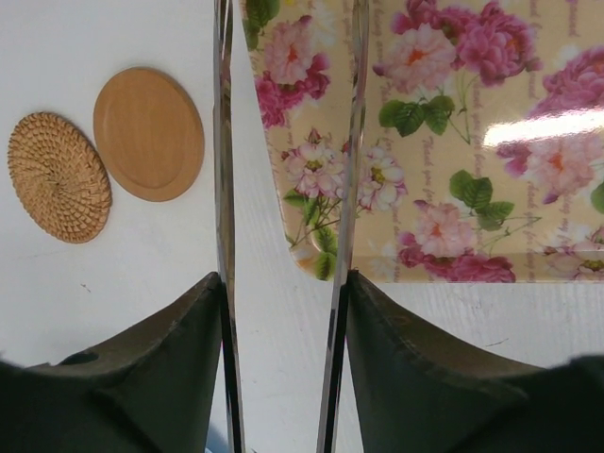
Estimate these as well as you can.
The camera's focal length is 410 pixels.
Compared to the spot at (395, 310), how much farther from the lens is the spot at (110, 137)?
181 mm
How far into the scene is the spot at (48, 176), counting from the camera?
323 mm
I want to know how far the spot at (353, 159) is from the camera.
230 mm
Which is nearer to the camera, would you say: the spot at (162, 233) or the spot at (261, 176)?
the spot at (261, 176)
